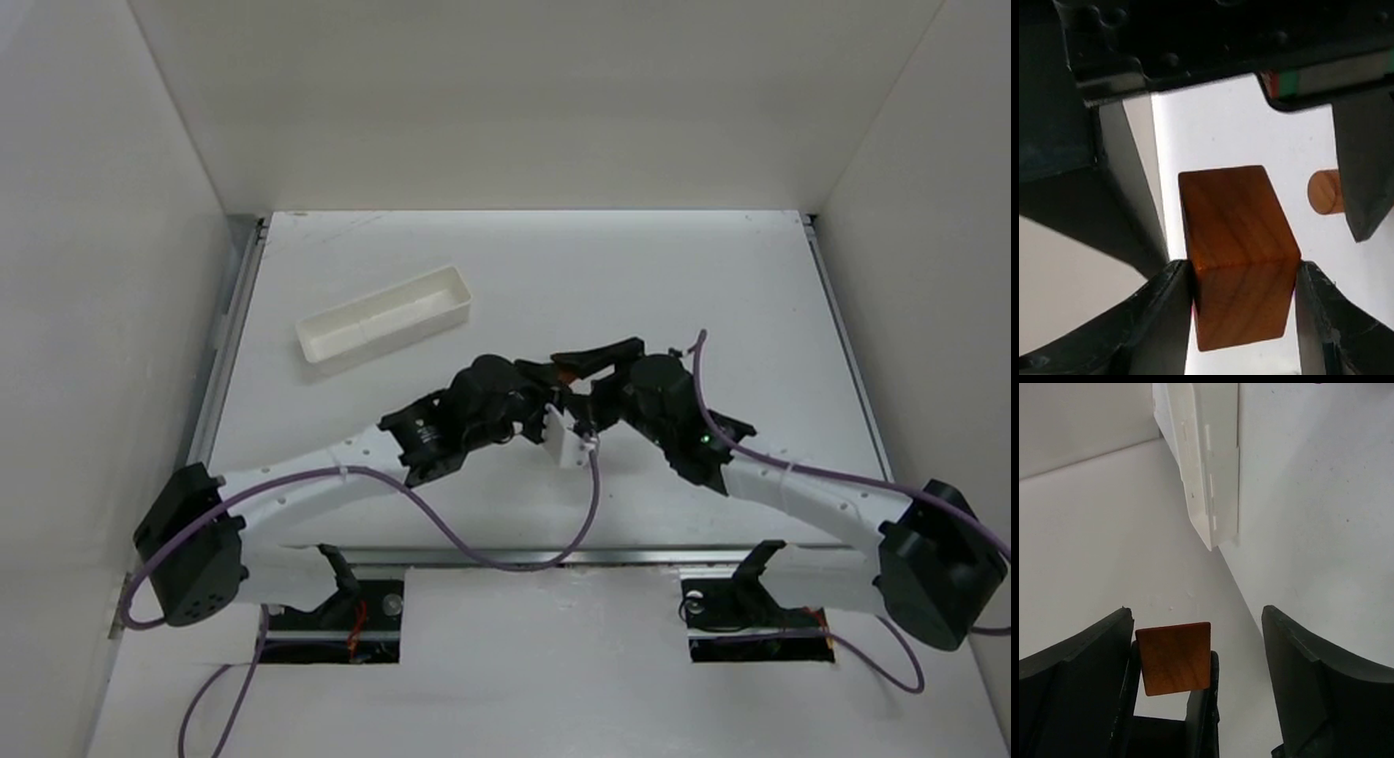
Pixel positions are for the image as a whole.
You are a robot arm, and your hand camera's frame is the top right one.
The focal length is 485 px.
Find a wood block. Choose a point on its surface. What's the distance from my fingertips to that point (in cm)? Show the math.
Where the fingertips would meet: pixel (1241, 271), depth ≈ 14.9 cm
Wood block: pixel (1233, 249), depth ≈ 13.3 cm
Ahead = object depth - fingertip depth = 13.3 - 14.9 = -1.6 cm
Right of the fingertips ≈ -0.2 cm
Down from the fingertips ≈ -0.8 cm
Distance = √(ahead² + right² + down²) = √((-1.6)² + (-0.2)² + (-0.8)²) = 1.8 cm
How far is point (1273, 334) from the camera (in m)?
0.159
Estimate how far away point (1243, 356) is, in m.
0.528
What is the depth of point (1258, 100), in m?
0.455
